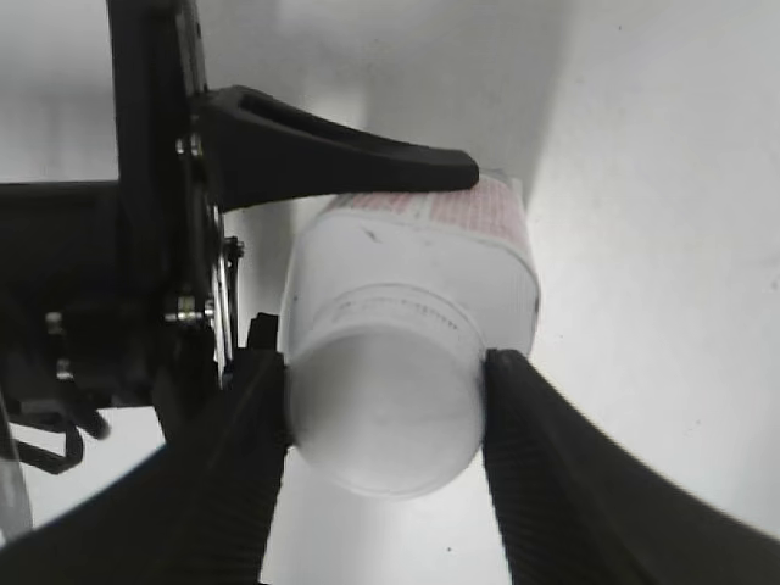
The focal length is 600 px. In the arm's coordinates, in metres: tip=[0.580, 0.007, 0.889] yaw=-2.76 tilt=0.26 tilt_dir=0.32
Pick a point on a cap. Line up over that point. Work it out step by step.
Cap: at (383, 421)
Spot straight below the gripper: (387, 395)
Error right in the picture: about 0.003 m
Error up in the picture: about 0.004 m
Picture right, in the arm's axes = (cos(yaw), sin(yaw)) = (cos(-2.76), sin(-2.76)) = (-0.928, -0.372)
Picture up, in the arm's axes = (-sin(yaw), cos(yaw)) = (0.372, -0.928)
Move = error right * picture right + error up * picture up = 0.003 * (-0.928, -0.372) + 0.004 * (0.372, -0.928) = (-0.001, -0.005) m
New position = tip + move = (0.580, 0.007) + (-0.001, -0.005) = (0.579, 0.002) m
Length of the move = sqrt((-0.001)^2 + (-0.005)^2) = 0.005 m
Lined up already (within 0.02 m)? 0.005 < 0.02, so yes
